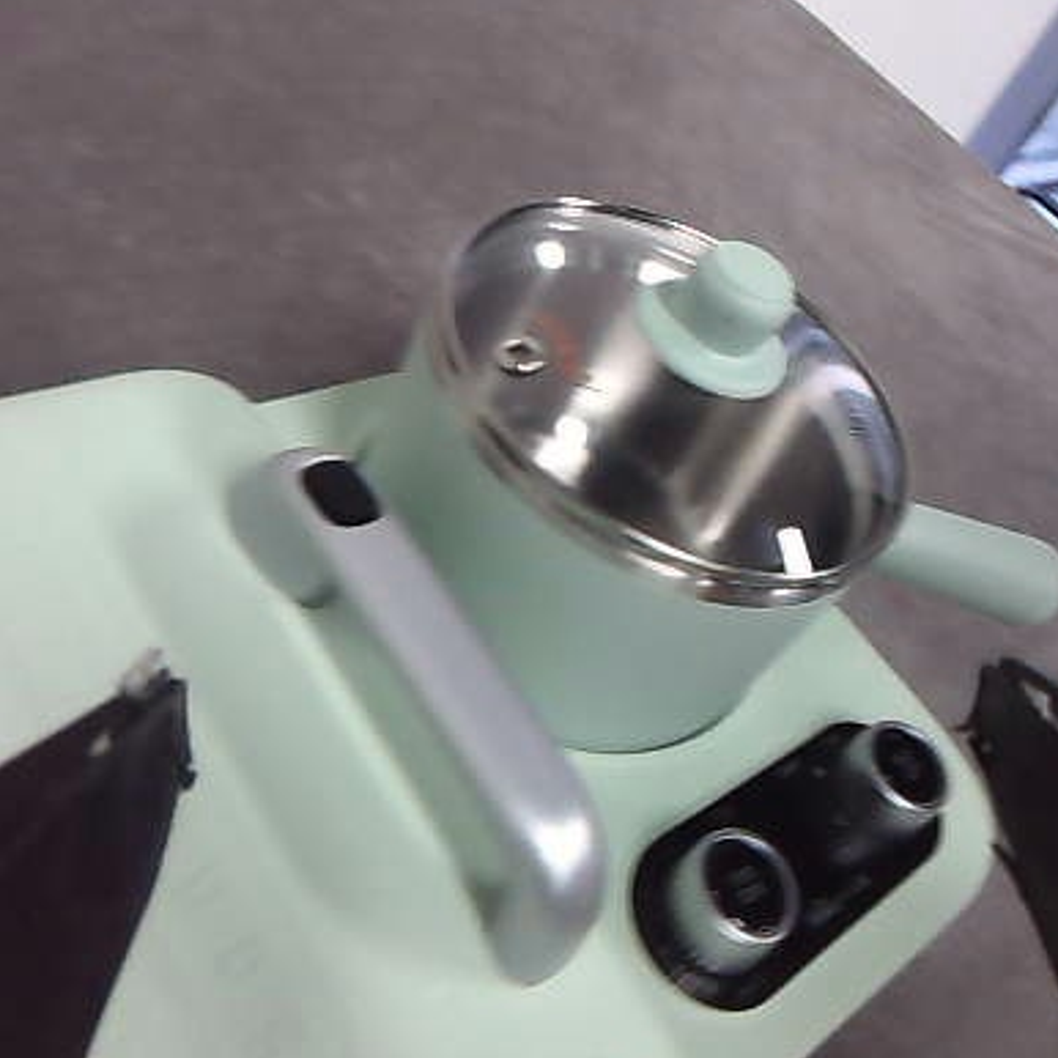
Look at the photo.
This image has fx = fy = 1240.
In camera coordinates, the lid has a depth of 35.0 centimeters.
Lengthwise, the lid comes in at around 15.0 centimeters.
